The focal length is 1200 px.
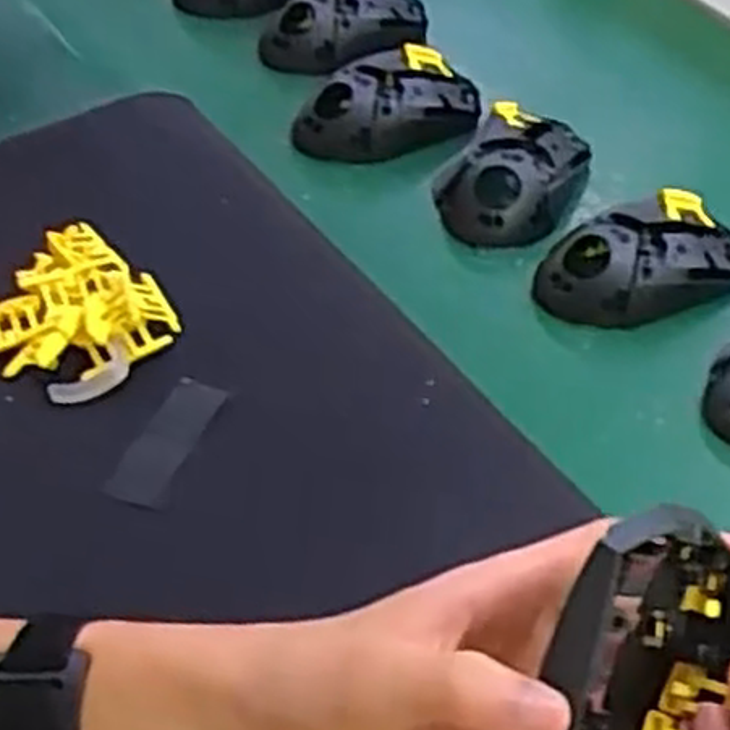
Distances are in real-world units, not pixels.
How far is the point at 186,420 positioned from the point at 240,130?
8.66 inches

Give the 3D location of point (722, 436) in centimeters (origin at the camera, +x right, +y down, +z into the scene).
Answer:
(17.0, 3.4, 56.0)

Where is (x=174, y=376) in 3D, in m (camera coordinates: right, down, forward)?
(-0.089, 0.005, 0.566)

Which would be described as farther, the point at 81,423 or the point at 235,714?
the point at 81,423

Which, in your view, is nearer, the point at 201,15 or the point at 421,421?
the point at 421,421

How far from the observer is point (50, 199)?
0.650 m

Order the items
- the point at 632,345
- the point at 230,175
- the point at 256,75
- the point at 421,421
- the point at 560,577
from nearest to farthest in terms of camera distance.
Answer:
the point at 560,577, the point at 421,421, the point at 632,345, the point at 230,175, the point at 256,75

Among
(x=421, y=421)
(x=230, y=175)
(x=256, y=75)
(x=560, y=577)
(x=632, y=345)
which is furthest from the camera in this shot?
(x=256, y=75)

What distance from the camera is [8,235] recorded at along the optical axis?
0.634 m

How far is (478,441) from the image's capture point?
0.539 meters

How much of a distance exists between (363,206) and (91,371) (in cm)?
18.4

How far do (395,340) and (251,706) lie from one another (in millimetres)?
240

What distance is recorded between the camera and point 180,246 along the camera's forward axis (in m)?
0.618

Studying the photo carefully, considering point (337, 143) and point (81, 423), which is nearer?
point (81, 423)

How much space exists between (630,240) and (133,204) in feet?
0.861

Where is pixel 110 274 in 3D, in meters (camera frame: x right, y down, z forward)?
(-0.125, -0.045, 0.600)

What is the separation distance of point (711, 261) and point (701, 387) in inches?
3.01

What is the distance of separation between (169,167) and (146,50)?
149 millimetres

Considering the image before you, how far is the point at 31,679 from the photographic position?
390 millimetres

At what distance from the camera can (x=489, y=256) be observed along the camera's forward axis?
643 mm

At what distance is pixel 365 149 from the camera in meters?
0.697

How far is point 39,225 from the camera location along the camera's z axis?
2.073 feet

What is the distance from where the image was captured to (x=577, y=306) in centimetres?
61.0
